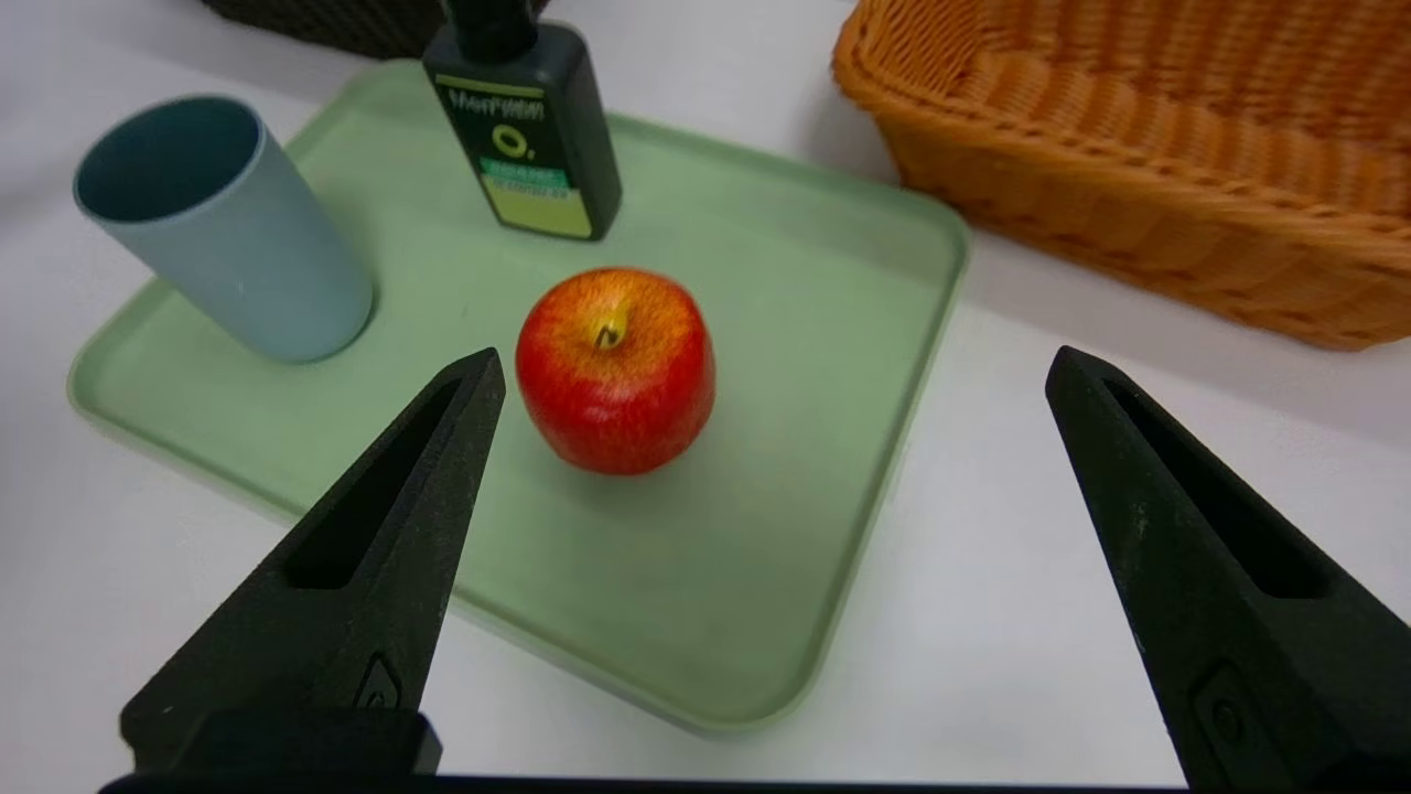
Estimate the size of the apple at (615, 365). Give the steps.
Actual size ≈ 7.9 cm
Edges: (580, 273), (654, 468)
Size in the image = √((654 − 580)² + (468 − 273)²) = 209 px
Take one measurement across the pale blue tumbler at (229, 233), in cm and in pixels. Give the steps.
Actual size ≈ 6.7 cm
Edges: (182, 292), (290, 161)
Size in the image = √((290 − 182)² + (292 − 161)²) = 170 px
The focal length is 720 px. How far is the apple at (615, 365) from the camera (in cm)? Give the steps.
Distance = focal length × actual size / size in the image = 720 × 7.9 / 209 = 27.2 cm
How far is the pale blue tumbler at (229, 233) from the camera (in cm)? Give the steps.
Distance = focal length × actual size / size in the image = 720 × 6.7 / 170 = 28.4 cm
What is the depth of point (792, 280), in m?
0.349
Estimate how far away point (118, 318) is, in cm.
35.6
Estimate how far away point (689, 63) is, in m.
0.437
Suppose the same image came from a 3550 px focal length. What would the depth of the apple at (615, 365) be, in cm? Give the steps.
Distance = focal length × actual size / size in the image = 3550 × 7.9 / 209 = 134.2 cm
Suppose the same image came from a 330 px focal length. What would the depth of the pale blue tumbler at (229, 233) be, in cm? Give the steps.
Distance = focal length × actual size / size in the image = 330 × 6.7 / 170 = 13.0 cm
